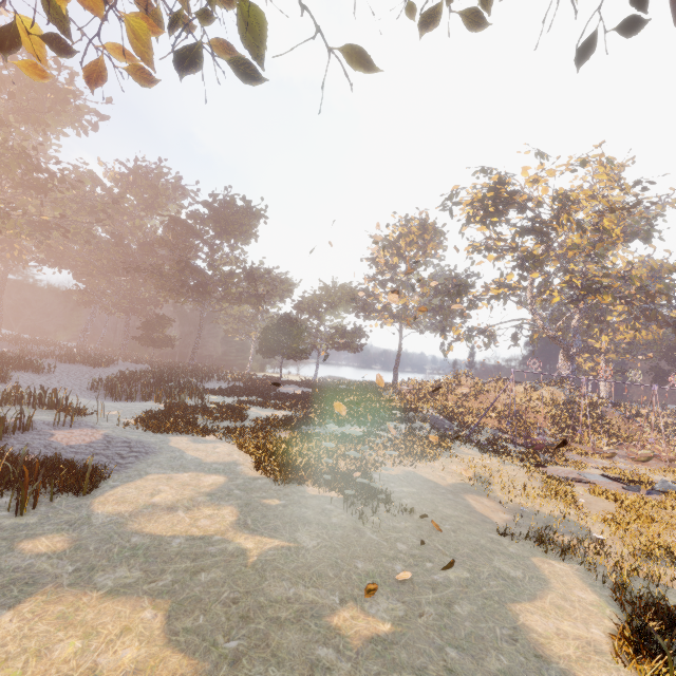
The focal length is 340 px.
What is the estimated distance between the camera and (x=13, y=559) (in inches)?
252

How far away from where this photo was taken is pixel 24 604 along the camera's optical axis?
17.8 feet

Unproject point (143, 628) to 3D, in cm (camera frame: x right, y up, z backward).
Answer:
(-301, -450, -523)

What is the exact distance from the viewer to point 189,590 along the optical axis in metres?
6.13

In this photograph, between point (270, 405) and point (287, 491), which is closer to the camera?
point (287, 491)

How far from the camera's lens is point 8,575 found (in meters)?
6.00

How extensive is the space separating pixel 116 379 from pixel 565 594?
33624mm

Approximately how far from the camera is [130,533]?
7652 millimetres

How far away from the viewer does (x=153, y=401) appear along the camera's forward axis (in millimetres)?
24234

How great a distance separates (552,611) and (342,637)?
14.9 feet

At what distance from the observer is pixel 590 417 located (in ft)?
112

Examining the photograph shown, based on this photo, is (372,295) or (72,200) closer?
(72,200)

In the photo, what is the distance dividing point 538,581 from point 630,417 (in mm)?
38369

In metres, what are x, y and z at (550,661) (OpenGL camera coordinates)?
(3.54, -5.39, -5.63)

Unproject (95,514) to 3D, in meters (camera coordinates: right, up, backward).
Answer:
(-5.92, -4.32, -8.26)

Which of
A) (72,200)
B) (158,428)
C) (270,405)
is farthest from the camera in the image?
(72,200)

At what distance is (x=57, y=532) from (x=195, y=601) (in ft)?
13.0

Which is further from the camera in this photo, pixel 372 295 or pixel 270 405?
pixel 372 295

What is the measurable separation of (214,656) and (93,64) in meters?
9.15

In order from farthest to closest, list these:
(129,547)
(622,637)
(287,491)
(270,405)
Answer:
(270,405) → (287,491) → (129,547) → (622,637)

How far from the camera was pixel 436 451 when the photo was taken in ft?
58.0

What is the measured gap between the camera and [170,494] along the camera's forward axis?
9.77m

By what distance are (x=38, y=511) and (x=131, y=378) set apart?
26.4 meters
